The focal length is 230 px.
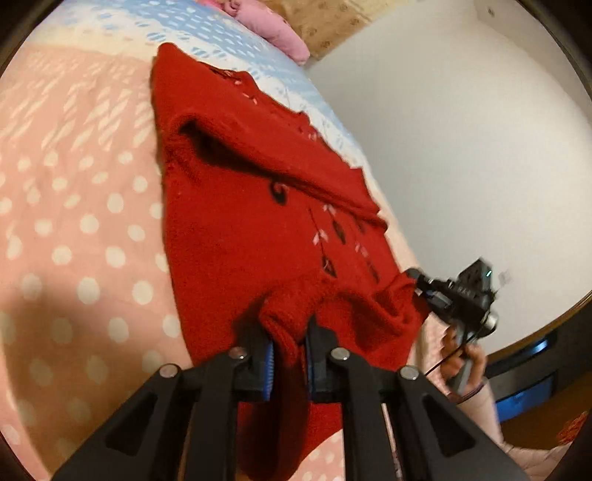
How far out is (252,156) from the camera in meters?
0.156

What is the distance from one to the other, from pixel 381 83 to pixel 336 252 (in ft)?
7.009

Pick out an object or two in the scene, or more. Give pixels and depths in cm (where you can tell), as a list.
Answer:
- small red knit sweater (237, 222): 13.2 cm
- white wall (443, 129): 120.1 cm
- pink polka-dot bedspread (74, 207)

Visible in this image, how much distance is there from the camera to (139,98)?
11.3 centimetres

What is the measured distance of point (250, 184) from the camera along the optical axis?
6.26 inches

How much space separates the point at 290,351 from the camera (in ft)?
0.294

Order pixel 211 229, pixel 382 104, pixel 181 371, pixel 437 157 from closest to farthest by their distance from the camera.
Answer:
pixel 181 371 → pixel 211 229 → pixel 437 157 → pixel 382 104

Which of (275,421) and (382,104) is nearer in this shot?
(275,421)

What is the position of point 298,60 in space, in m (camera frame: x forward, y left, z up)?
(0.958, -0.053, 1.112)

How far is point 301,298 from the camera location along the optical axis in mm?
116

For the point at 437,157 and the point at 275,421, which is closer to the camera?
the point at 275,421

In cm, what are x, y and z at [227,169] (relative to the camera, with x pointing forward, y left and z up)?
(14.5, 4.2, 5.8)

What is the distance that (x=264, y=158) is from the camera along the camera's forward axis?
0.167 metres

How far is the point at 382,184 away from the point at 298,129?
4.747 feet

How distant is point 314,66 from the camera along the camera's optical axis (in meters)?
1.455

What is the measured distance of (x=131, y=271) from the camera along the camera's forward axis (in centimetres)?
7.7

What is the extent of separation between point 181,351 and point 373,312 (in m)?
0.139

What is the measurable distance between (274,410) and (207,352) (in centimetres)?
4.3
